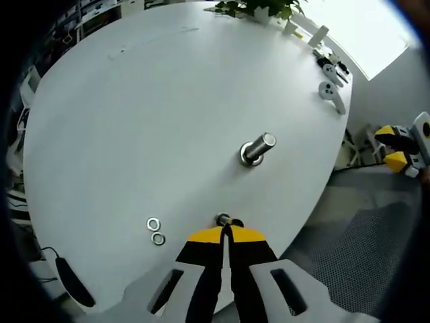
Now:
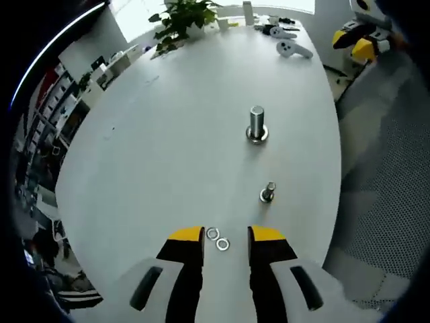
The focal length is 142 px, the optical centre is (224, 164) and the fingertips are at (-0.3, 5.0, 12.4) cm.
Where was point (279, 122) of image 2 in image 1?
[277, 156]
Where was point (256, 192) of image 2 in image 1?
[214, 211]
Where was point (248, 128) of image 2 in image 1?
[245, 145]
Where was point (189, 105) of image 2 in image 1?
[205, 78]
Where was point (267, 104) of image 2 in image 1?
[277, 131]
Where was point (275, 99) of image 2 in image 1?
[286, 132]
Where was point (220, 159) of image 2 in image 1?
[199, 156]
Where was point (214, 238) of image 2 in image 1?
[153, 229]
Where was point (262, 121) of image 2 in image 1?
[265, 150]
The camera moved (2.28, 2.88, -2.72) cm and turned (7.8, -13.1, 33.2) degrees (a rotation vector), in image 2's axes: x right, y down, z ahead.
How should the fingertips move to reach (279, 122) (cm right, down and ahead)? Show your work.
Match in image 1: (277, 156)
Lens distortion: too large to triangulate
Estimated depth ≈ 23.9 cm
Right of the camera ≈ 10.2 cm
Down from the camera ≈ -7.7 cm
From the fingertips = (right, down, depth) - fingertips = (10.2, -7.7, 23.9) - (-0.3, 5.0, 12.4) = (10.5, -12.7, 11.5) cm
If I closed now, would that point be between the fingertips? no
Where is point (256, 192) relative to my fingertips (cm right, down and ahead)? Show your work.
Match in image 1: (214, 211)
Lens distortion: small
Without the rotation = (214, 211) rotated by (-7.8, 13.1, -33.2) degrees = (281, 222)
Parallax in y = 222 - 192 = 30 px
Pixels from centre = 222 - 164 = 58 px
Depth = (focal length · move down - pixels from centre · move ahead) / parallax = (142 · 2.88 - 58 · (-2.72)) / 30 = (408.96 - (-157.76)) / 30 = 566.72 / 30 = 18.9 cm
Right of the camera ≈ 4.5 cm
Down from the camera ≈ 3.9 cm
From the fingertips = (right, down, depth) - fingertips = (4.5, 3.9, 18.9) - (-0.3, 5.0, 12.4) = (4.8, -1.1, 6.5) cm
If I closed now, would that point be between the fingertips? no
